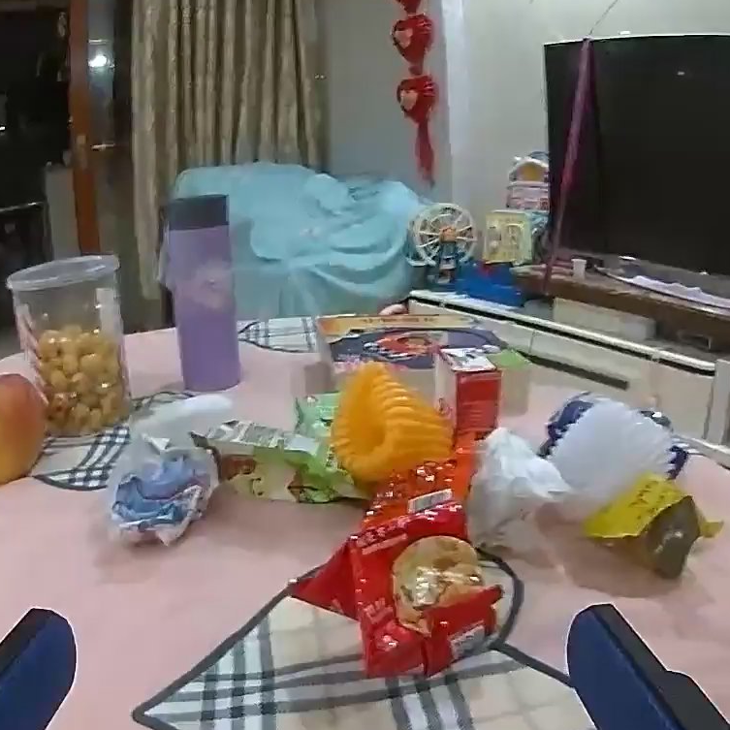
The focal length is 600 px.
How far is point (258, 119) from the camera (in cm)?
264.0
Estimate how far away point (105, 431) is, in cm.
49.6
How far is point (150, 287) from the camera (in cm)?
263.1
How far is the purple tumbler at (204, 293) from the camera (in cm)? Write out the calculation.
Actual size: about 6.1 cm
Opposite edges: (172, 296), (234, 291)
Size in pixels = sqrt((234 - 172)^2 + (296 - 291)^2) = 62 px
Distance = focal length * actual size / size in pixels = 600 * 6.1 / 62 = 59.0 cm
